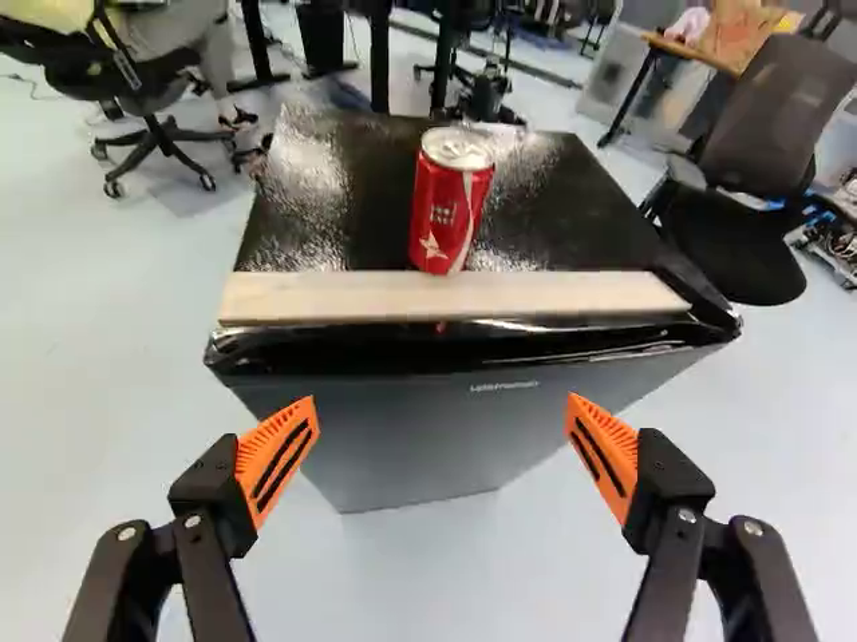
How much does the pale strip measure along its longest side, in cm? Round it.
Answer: 42 cm.
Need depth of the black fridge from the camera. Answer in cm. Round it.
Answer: 36 cm.
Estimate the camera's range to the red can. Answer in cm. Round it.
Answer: 25 cm.
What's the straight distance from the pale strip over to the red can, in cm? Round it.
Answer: 15 cm.
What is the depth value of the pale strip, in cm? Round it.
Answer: 31 cm.
